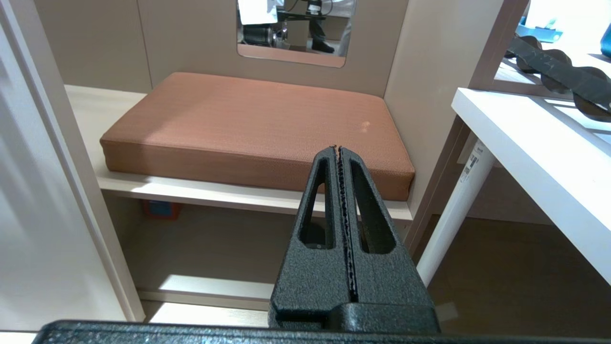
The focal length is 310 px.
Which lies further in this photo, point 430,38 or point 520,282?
point 520,282

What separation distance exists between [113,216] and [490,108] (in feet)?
3.059

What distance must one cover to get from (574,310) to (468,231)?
40.5 cm

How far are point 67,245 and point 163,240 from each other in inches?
14.84

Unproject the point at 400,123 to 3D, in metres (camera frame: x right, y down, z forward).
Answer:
(0.252, -0.137, 0.822)

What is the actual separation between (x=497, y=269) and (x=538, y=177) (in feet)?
3.281

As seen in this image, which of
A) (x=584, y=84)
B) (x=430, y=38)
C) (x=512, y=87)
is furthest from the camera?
(x=430, y=38)

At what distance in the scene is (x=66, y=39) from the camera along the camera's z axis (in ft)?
3.035

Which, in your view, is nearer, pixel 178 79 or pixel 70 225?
pixel 70 225

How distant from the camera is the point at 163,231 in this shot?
996mm

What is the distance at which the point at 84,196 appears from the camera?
0.549 metres

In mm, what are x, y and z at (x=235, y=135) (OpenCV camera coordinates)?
(-163, -88, 693)

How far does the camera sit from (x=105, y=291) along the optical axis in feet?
2.269

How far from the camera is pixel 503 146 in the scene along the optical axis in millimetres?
376

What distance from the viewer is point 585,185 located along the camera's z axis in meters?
0.292

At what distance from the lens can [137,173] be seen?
68.1 centimetres

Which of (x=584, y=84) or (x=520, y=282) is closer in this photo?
(x=584, y=84)

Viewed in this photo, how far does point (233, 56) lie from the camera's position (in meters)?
0.955

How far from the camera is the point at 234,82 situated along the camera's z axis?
947mm

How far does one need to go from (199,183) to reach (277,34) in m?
0.526

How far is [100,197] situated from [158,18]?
586 mm

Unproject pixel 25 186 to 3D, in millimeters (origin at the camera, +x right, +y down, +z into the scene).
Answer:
(-484, 19, 520)

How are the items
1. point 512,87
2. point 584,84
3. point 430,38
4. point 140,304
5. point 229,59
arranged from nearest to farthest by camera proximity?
1. point 584,84
2. point 512,87
3. point 430,38
4. point 140,304
5. point 229,59
